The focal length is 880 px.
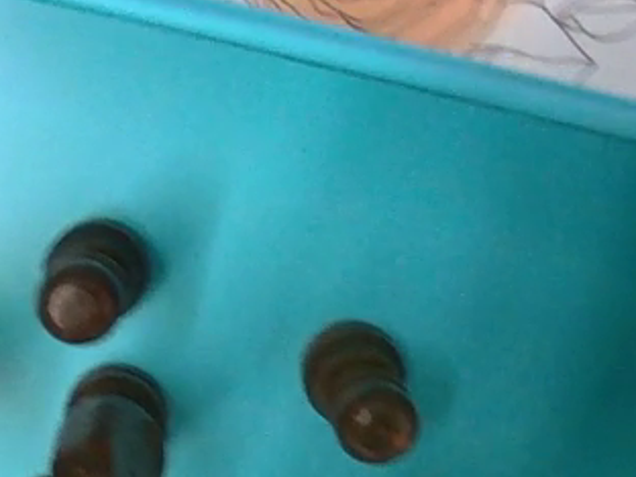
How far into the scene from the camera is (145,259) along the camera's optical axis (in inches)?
5.14

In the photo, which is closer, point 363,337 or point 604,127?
point 604,127

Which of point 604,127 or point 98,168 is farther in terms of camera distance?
point 98,168

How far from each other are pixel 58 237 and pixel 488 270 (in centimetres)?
6.6

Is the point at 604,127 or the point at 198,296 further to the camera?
the point at 198,296

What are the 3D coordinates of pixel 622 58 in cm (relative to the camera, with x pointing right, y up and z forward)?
(4.3, 2.6, 14.0)

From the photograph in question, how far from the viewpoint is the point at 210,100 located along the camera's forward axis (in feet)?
0.429

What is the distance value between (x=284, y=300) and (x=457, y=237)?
0.091 ft

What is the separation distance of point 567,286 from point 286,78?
5.3cm

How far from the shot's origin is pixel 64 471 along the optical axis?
10.2cm

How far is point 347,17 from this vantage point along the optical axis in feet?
0.438

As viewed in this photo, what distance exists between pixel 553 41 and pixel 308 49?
71 mm

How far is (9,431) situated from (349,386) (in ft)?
0.185

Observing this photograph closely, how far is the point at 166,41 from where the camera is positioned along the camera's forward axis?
128 millimetres

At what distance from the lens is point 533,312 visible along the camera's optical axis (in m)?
0.142

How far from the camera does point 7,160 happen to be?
0.128 m

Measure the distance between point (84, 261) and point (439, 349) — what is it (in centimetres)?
5.9

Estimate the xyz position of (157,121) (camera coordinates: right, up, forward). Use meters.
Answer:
(-0.024, 0.017, 0.130)

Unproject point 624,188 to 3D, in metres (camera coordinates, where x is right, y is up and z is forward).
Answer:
(0.044, 0.007, 0.141)

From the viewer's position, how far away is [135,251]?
0.420ft

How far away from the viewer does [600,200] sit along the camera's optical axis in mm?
141
